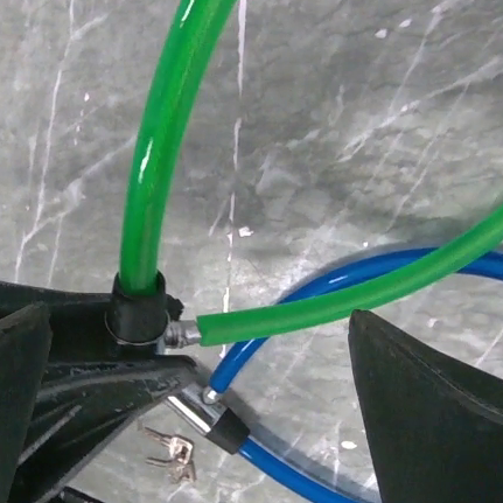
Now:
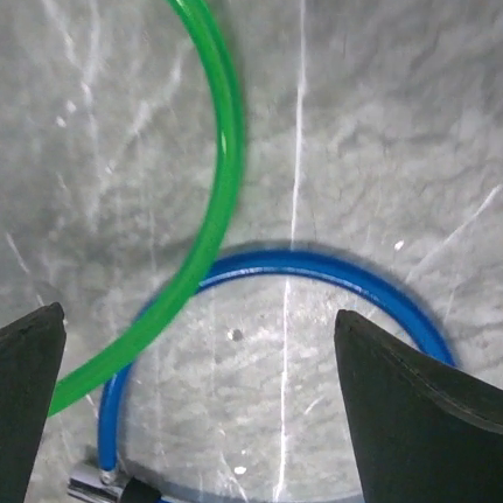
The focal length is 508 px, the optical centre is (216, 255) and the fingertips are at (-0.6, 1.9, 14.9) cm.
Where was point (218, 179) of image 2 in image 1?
out of view
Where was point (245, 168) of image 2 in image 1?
out of view
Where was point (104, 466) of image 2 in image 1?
[214, 386]
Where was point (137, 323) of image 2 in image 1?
[355, 281]
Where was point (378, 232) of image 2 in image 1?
out of view
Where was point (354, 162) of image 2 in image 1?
out of view
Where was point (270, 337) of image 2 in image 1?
[472, 343]
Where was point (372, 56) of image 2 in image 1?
out of view
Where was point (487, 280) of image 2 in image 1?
out of view
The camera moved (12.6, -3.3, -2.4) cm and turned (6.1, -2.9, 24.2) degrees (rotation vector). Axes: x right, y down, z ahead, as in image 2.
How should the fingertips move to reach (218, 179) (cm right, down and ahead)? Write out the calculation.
In image 1: out of view, so can't triangulate
Depth by eye ≈ 23.8 cm
Right of the camera = (x - centre x) · depth / focal length = (218 - 216) · 23.8 / 508 = 0.1 cm
Down from the camera = (y - centre y) · depth / focal length = (179 - 255) · 23.8 / 508 = -3.6 cm
From the fingertips = (right, down, depth) - fingertips = (0.1, -3.6, 23.8) - (-0.6, 1.9, 14.9) = (0.7, -5.5, 8.9) cm
If I closed now, would that point be between the fingertips? no
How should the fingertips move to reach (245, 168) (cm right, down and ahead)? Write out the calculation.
In image 1: out of view, so can't triangulate
Depth by eye ≈ 24.0 cm
Right of the camera = (x - centre x) · depth / focal length = (245 - 216) · 24.0 / 508 = 1.4 cm
Down from the camera = (y - centre y) · depth / focal length = (168 - 255) · 24.0 / 508 = -4.1 cm
From the fingertips = (right, down, depth) - fingertips = (1.4, -4.1, 24.0) - (-0.6, 1.9, 14.9) = (2.0, -6.0, 9.1) cm
If I closed now, would that point be between the fingertips? no
